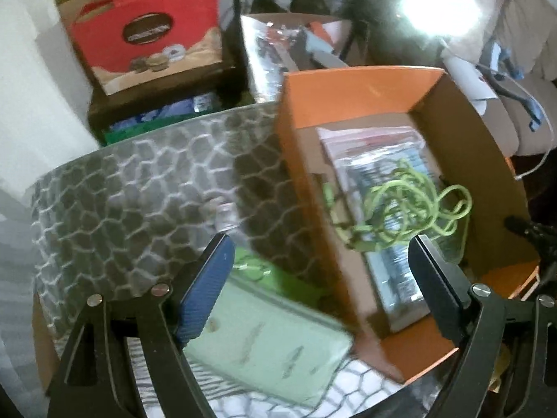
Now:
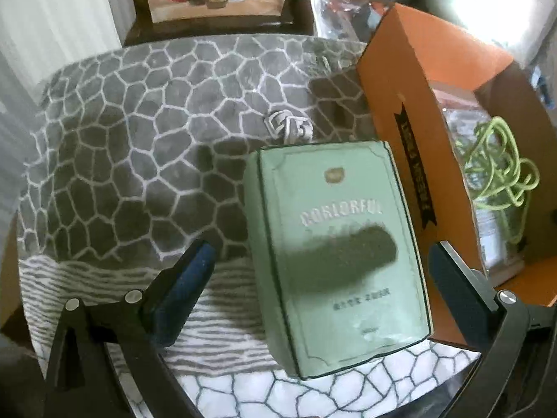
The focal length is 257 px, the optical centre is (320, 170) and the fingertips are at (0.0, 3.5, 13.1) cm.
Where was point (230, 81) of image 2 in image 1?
[169, 177]
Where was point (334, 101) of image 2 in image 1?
[256, 176]
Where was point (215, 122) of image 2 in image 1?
[163, 218]
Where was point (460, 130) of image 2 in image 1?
[384, 170]
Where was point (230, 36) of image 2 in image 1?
[162, 129]
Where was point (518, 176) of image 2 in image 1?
[436, 214]
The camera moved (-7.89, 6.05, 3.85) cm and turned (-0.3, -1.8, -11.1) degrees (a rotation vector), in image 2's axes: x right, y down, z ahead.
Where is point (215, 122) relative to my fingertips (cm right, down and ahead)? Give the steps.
In image 1: (163, 218)
Lens distortion: too large to triangulate
Depth ≈ 20.9 cm
Right of the camera ≈ -9.2 cm
Down from the camera ≈ -4.2 cm
Offset = (right, down, depth) - fingertips = (-9.2, -4.2, 20.9) - (0.0, 3.5, 13.1) = (-9.2, -7.7, 7.8) cm
Between the fingers? no
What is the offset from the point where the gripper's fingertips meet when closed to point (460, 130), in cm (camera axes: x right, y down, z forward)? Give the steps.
In image 1: (384, 170)
Lens distortion: too large to triangulate
Depth ≈ 26.5 cm
Right of the camera ≈ 16.4 cm
Down from the camera ≈ -4.6 cm
Offset = (right, down, depth) - fingertips = (16.4, -4.6, 26.5) - (0.0, 3.5, 13.1) = (16.4, -8.1, 13.4) cm
Between the fingers? no
